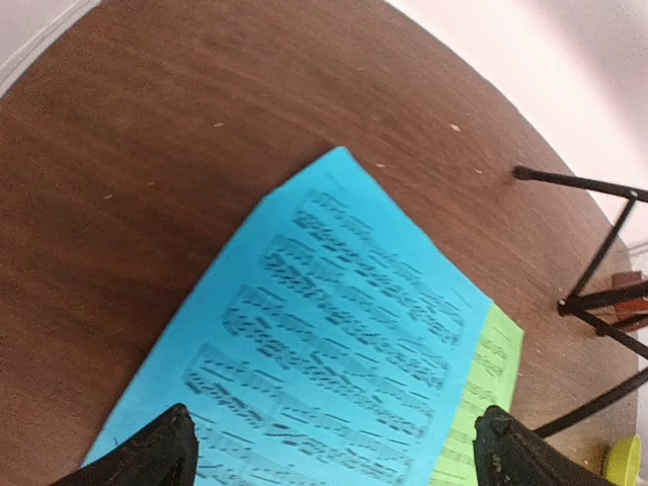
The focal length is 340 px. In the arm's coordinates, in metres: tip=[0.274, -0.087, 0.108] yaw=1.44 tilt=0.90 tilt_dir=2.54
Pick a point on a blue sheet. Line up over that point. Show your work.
Blue sheet: at (316, 354)
Going straight down, the gripper lands at: (250, 402)
Gap right in the image ~ 0.040 m
Gap up in the image ~ 0.029 m
Image right, in the arm's axes = (cos(yaw), sin(yaw)) = (cos(1.44), sin(1.44)) = (0.130, 0.991)
Image up, in the arm's axes = (-sin(yaw), cos(yaw)) = (-0.991, 0.130)
Move = gap right * image right + gap up * image up = 0.040 * (0.130, 0.991) + 0.029 * (-0.991, 0.130) = (-0.024, 0.043) m
Target = tip + move = (0.274, -0.087) + (-0.024, 0.043) = (0.250, -0.044) m
Length of the move = sqrt((-0.024)**2 + 0.043**2) = 0.049 m
Already lined up (within 0.02 m)? 0.049 >= 0.02, so no
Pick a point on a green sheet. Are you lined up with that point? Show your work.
Green sheet: at (493, 369)
Going straight down, the gripper lands at: (250, 402)
Gap right in the image ~ 0.218 m
Gap up in the image ~ 0.016 m
Image right, in the arm's axes = (cos(yaw), sin(yaw)) = (cos(1.44), sin(1.44)) = (0.130, 0.991)
Image up, in the arm's axes = (-sin(yaw), cos(yaw)) = (-0.991, 0.130)
Move = gap right * image right + gap up * image up = 0.218 * (0.130, 0.991) + 0.016 * (-0.991, 0.130) = (0.012, 0.218) m
Target = tip + move = (0.274, -0.087) + (0.012, 0.218) = (0.286, 0.131) m
Length of the move = sqrt(0.012**2 + 0.218**2) = 0.218 m
Lined up (within 0.02 m)? 0.218 >= 0.02, so no
